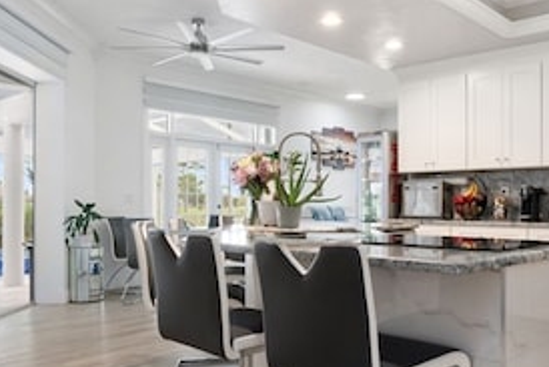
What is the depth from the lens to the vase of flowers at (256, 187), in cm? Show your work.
Opposite edges: (254, 152), (254, 224)
True span across the view ≈ 36.8 cm
Span in the image = 224 - 152 = 72 px
Focal length ≈ 560 px
Distance from the camera = focal length × true span / span in the image = 560 × 36.8 / 72 = 286.2 cm
